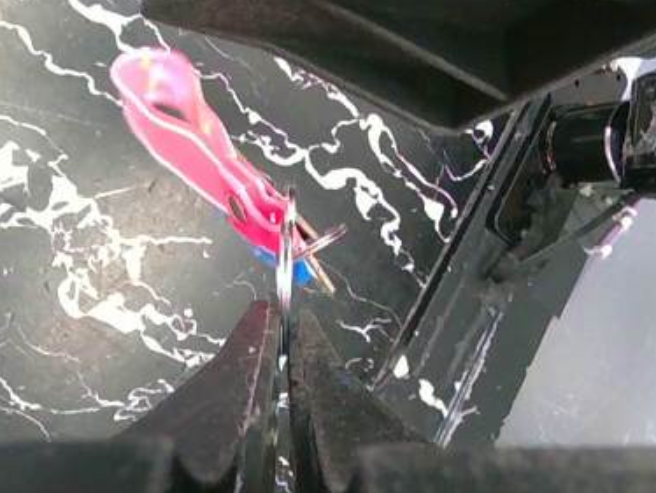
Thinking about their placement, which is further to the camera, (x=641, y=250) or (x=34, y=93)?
(x=641, y=250)

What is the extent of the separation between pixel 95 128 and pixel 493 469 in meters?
0.361

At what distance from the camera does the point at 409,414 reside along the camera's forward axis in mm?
494

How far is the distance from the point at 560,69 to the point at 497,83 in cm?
1.5

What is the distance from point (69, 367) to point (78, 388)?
13 millimetres

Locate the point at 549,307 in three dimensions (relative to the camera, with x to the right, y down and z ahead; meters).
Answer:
(0.180, 0.049, 0.570)

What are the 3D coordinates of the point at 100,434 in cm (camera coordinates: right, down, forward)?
(-12.4, 10.2, 37.1)

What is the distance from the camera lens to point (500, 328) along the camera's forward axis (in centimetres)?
53.9

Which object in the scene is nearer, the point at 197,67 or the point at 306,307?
the point at 197,67

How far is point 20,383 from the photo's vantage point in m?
0.347

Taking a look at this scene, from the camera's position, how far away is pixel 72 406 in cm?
36.2

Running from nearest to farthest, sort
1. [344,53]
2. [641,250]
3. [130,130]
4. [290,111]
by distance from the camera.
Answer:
[344,53] < [130,130] < [290,111] < [641,250]

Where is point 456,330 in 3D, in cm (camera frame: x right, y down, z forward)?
(9.4, 6.1, 51.3)

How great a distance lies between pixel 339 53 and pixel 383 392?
1.175 ft

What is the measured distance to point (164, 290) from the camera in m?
0.388

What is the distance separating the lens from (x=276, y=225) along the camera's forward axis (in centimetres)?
15.9

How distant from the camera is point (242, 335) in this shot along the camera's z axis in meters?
0.117

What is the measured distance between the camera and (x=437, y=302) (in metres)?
0.502

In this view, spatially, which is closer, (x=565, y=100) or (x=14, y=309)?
(x=14, y=309)

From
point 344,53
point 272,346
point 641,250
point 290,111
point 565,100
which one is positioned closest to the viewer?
point 272,346

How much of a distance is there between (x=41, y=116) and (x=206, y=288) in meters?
0.132

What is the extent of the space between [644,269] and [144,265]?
0.470m

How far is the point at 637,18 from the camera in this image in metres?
0.119
